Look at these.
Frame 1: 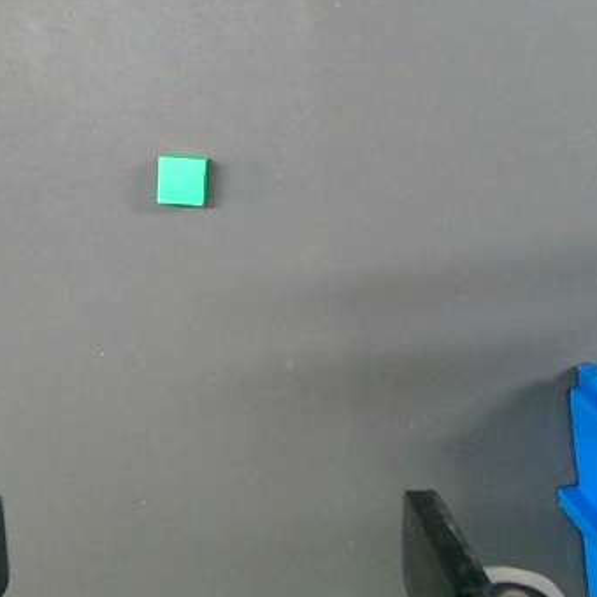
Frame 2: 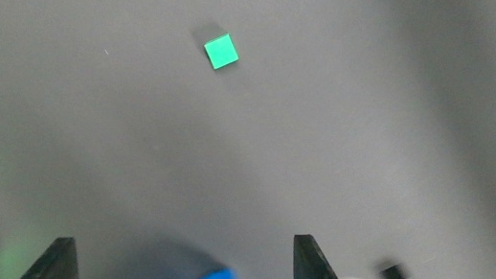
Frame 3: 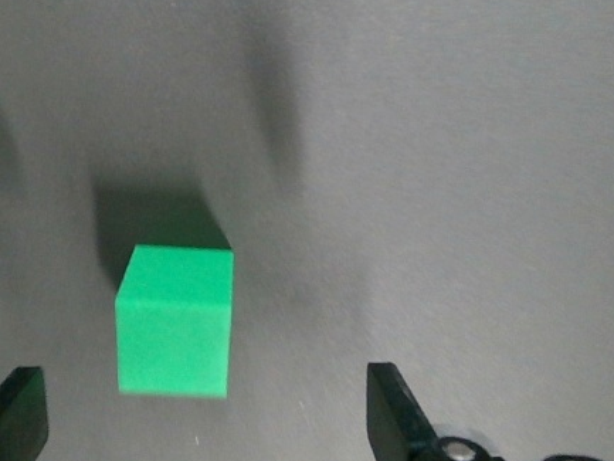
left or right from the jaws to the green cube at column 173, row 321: left
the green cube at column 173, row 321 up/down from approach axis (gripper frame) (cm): up by 2.4
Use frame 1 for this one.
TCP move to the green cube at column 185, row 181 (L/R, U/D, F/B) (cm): left by 4.0, up by 10.7, forward by 37.0
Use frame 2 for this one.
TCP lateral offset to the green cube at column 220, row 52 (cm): right by 2.5
